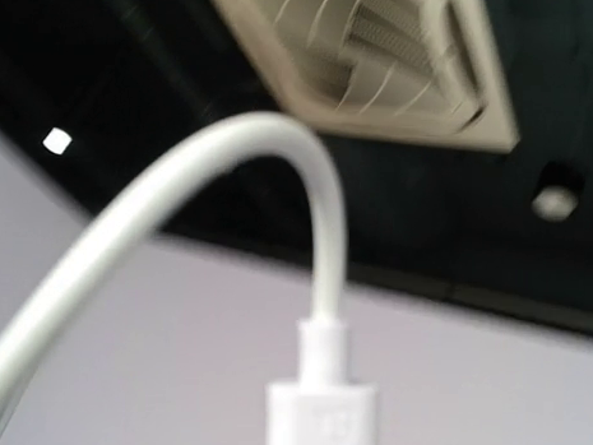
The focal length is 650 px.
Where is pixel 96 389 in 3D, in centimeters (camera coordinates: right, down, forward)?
(-27.0, 22.3, 83.8)

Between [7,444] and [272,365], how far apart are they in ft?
1.391

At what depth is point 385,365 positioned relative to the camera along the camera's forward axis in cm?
65.5

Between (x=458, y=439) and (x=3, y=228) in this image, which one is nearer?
(x=458, y=439)

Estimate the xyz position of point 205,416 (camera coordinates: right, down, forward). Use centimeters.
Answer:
(-10.7, 22.7, 74.0)

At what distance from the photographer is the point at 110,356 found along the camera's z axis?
86.1cm

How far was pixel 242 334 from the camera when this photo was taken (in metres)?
0.787

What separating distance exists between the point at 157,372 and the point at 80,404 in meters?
0.127

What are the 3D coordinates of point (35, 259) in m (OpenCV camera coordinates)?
(-0.386, 0.053, 0.924)

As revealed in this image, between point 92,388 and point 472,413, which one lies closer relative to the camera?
point 472,413

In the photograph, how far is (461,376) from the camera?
0.614 meters

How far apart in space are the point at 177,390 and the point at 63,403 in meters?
0.194

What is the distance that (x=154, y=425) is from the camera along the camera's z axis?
765mm

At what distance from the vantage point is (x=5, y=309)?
2.922ft

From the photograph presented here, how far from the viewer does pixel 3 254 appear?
2.868 feet

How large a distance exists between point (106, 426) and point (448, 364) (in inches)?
17.60

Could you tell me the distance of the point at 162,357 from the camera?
82.1cm

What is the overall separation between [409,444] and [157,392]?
1.133 ft

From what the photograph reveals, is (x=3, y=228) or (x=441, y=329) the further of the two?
(x=3, y=228)

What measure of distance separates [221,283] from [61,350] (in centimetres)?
27.0

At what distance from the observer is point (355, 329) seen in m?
0.695
